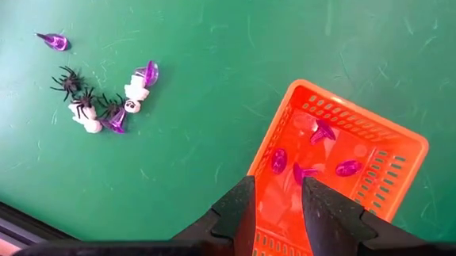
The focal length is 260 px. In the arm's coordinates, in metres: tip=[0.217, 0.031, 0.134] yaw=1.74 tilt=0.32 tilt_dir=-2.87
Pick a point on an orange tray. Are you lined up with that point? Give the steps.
Orange tray: pixel (396, 140)
Spot straight below the gripper: (272, 158)
Error right in the picture ≈ 0.098 m
Error up in the picture ≈ 0.017 m
Picture right, in the arm's axes = (cos(yaw), sin(yaw)) = (cos(1.74), sin(1.74)) = (-0.168, 0.986)
Picture up, in the arm's axes = (-sin(yaw), cos(yaw)) = (-0.986, -0.168)
Move = error right × picture right + error up × picture up = 0.098 × (-0.168, 0.986) + 0.017 × (-0.986, -0.168) = (-0.033, 0.094) m
Goal = tip + move = (0.217, 0.031) + (-0.033, 0.094) = (0.184, 0.125) m
Distance to move = √((-0.033)² + 0.094²) = 0.100 m
Lined up (within 0.02 m)? 0.100 ≥ 0.02, so no
